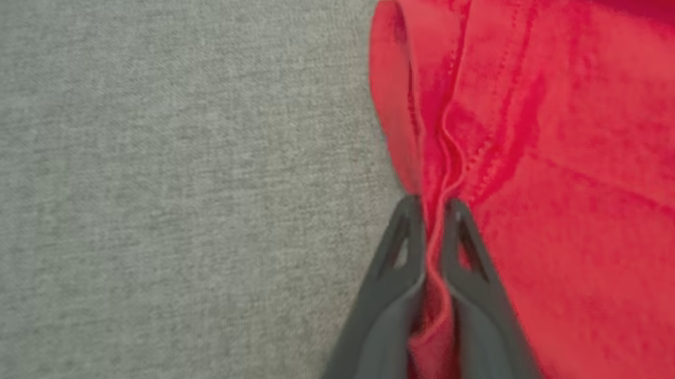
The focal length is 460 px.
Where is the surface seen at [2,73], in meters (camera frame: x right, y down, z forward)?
(-0.090, -0.032, 0.139)

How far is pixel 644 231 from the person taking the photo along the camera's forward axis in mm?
93

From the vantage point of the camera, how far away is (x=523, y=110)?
109mm

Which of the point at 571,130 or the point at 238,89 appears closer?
the point at 571,130

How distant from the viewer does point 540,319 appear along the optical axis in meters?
0.087

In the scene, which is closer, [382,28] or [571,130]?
[571,130]

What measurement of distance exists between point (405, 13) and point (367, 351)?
0.093 metres

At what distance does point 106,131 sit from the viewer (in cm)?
12.6

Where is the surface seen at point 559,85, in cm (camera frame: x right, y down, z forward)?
(5.7, -2.7, 11.1)

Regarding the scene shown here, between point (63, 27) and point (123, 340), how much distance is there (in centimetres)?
9.4

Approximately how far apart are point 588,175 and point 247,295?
82mm

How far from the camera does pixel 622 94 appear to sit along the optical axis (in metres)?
0.107

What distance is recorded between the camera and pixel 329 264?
0.104 metres

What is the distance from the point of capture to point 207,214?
0.113 metres

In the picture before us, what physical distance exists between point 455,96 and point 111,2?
106mm

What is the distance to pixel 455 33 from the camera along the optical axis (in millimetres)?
121

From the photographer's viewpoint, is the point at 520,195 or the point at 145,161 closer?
the point at 520,195

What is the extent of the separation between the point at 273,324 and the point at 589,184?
0.255 feet

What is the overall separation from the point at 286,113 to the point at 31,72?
72 millimetres

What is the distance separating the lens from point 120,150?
123mm

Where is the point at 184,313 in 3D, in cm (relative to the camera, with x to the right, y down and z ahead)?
(-3.2, 2.7, 10.4)
